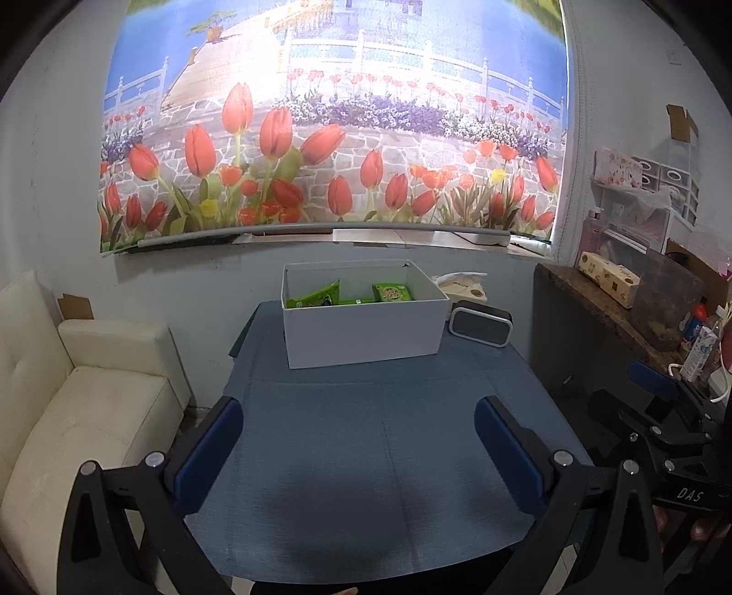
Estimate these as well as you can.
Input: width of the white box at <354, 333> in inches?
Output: 11.2
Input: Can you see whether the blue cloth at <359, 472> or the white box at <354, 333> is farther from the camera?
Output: white box
